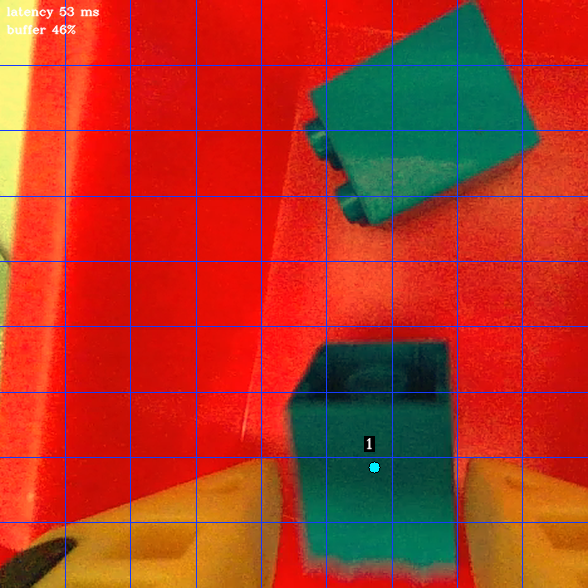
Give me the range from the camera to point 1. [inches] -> around 3.8 inches
